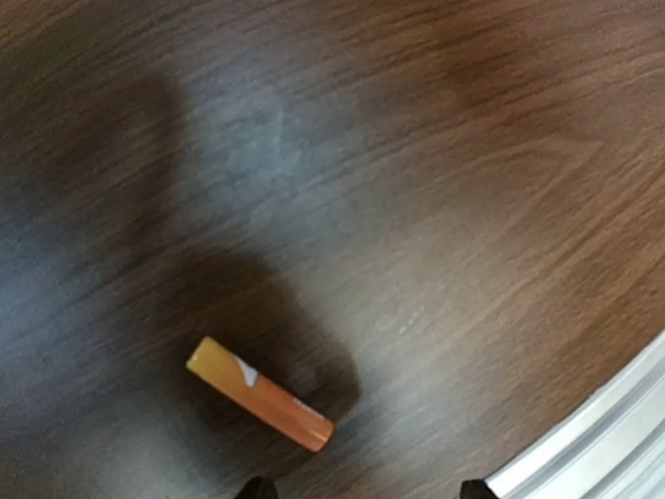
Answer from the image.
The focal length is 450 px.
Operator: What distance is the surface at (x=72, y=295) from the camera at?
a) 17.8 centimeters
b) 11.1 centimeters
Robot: b
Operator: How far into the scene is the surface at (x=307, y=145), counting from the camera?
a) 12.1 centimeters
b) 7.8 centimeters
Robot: a
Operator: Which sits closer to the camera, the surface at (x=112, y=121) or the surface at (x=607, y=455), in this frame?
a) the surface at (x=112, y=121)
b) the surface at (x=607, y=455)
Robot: a
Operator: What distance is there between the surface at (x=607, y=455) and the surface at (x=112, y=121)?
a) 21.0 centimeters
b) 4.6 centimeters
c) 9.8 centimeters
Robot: a
